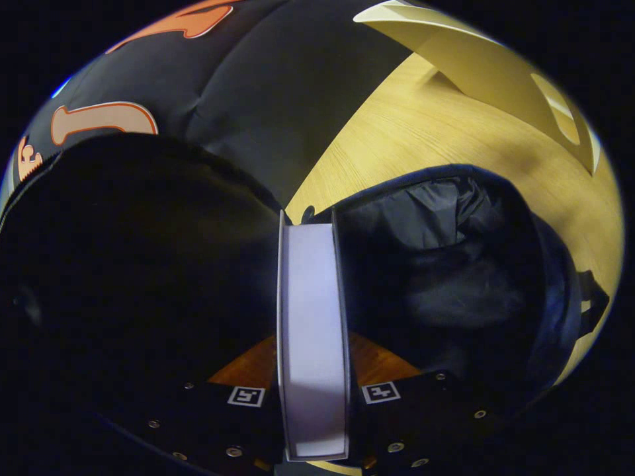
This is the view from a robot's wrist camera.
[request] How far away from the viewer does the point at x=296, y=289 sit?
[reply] 123 millimeters
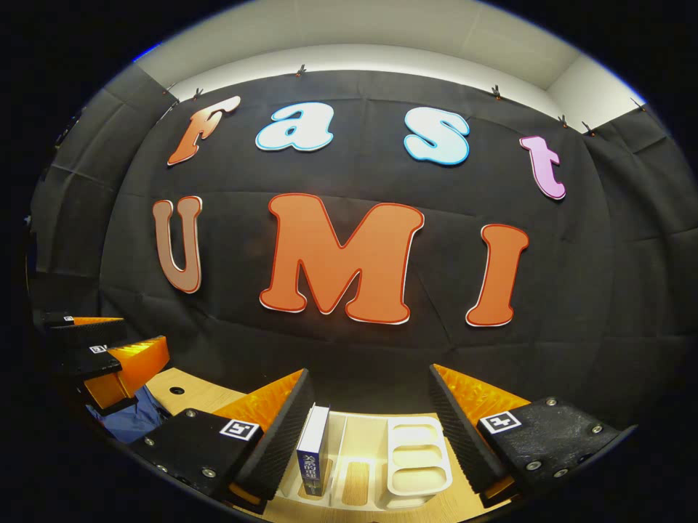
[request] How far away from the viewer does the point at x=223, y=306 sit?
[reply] 565 millimeters
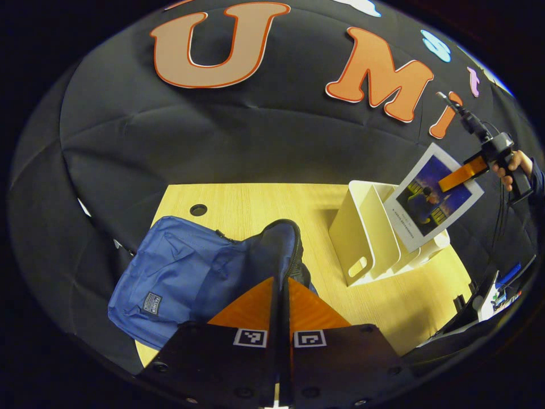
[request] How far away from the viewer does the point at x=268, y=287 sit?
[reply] 122 millimeters
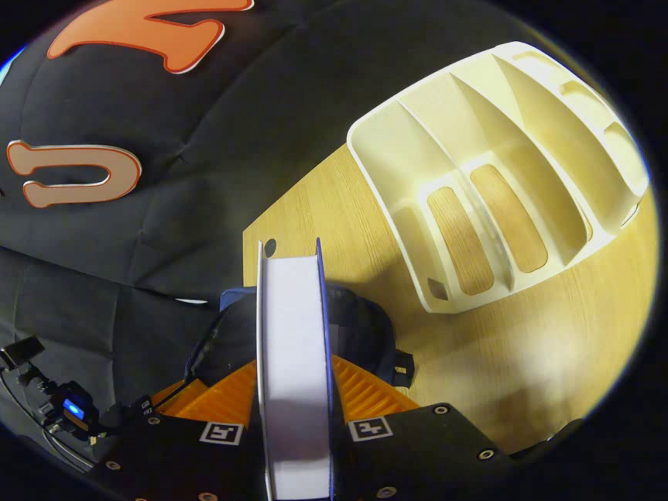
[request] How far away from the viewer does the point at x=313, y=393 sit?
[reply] 100 millimeters
